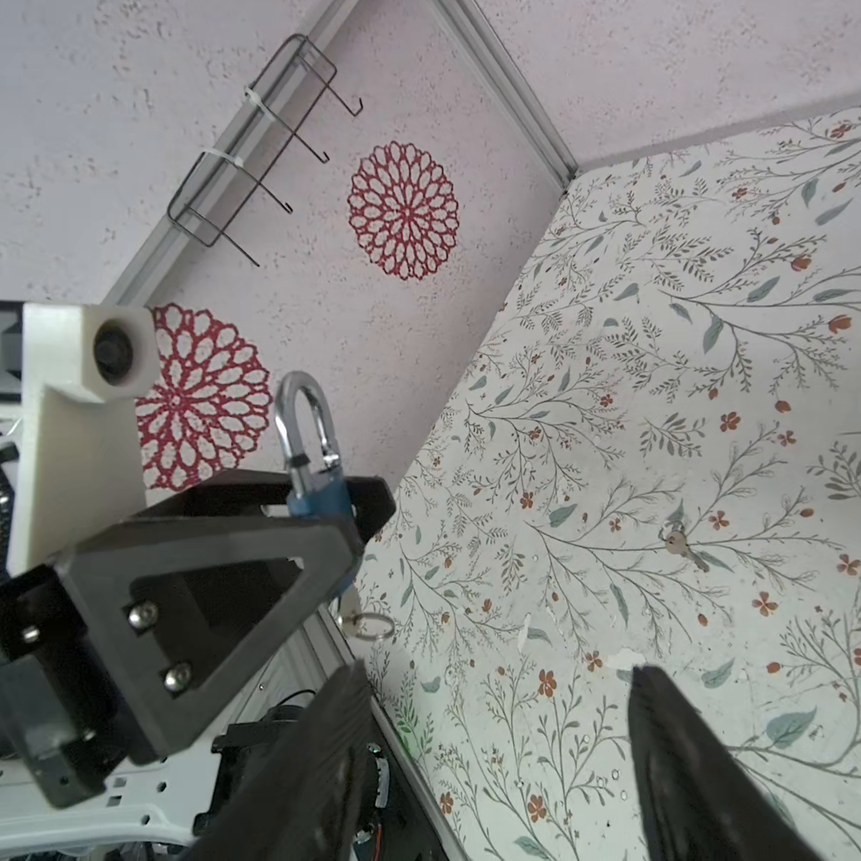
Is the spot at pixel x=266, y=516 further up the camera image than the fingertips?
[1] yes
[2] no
[1]
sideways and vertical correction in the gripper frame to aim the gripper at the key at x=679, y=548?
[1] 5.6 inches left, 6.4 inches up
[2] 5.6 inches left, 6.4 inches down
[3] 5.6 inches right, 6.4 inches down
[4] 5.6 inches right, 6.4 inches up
[3]
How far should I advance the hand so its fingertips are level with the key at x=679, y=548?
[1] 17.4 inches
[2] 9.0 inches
[2]
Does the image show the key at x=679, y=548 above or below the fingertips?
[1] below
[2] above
[2]
